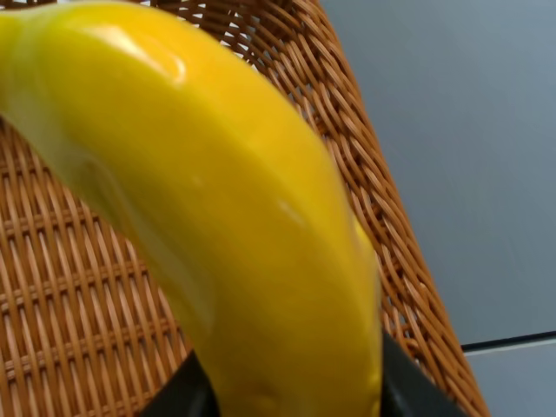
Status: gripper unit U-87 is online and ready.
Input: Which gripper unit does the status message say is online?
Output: U-87
Input: Which has the lower depth value, the spot at x=461, y=95 or the spot at x=191, y=217?
Output: spot at x=191, y=217
Input: The spot at x=255, y=159 vs the spot at x=435, y=85, which is nearer the lens?
Output: spot at x=255, y=159
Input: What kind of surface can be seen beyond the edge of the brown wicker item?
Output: It is a smooth, plain grey surface with a dark seam running across it.
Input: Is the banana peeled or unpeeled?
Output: Unpeeled
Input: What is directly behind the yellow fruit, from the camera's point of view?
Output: A woven basket
